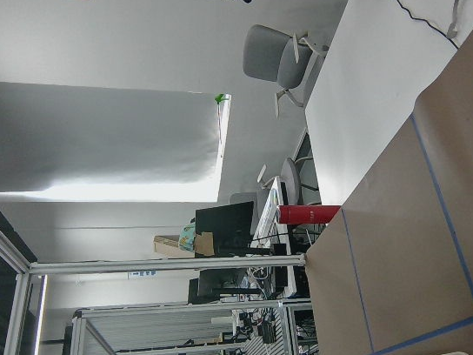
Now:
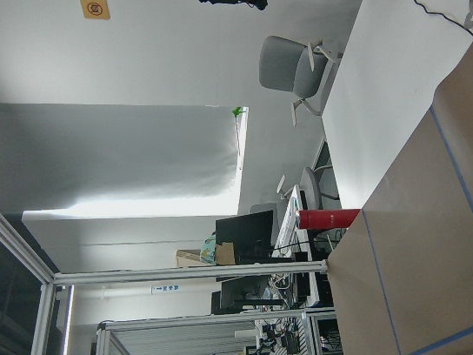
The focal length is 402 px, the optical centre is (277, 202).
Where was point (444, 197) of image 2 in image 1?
[420, 203]
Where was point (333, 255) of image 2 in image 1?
[311, 250]
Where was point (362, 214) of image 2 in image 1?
[341, 213]
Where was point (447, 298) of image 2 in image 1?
[419, 300]
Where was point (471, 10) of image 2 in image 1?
[454, 21]
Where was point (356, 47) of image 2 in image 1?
[341, 44]
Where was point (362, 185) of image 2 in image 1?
[342, 181]
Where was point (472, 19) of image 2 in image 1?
[455, 29]
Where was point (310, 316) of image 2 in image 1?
[287, 306]
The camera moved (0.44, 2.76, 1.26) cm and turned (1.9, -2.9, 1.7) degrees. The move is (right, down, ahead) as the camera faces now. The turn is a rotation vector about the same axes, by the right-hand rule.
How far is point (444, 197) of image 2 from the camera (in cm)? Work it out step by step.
Match in image 1: (420, 203)
Lens distortion: small
Without the rotation = (420, 203) rotated by (-1.9, 2.9, -1.7) degrees = (444, 212)
Shift in y = 212 - 197 = 15 px
Pixels from centre = 212 - 202 = 10 px
Depth = (focal length * move down - pixels from centre * move ahead) / shift = (402 * 2.76 - 10 * 1.26) / 15 = (1109.52 - 12.6) / 15 = 1096.92 / 15 = 73.1 cm
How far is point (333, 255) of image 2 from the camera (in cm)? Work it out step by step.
Match in image 1: (311, 250)
Lens distortion: small
Without the rotation = (311, 250) rotated by (-1.9, 2.9, -1.7) degrees = (333, 263)
Shift in y = 263 - 255 = 8 px, too small to triangulate
Depth ≈ 138.0 cm
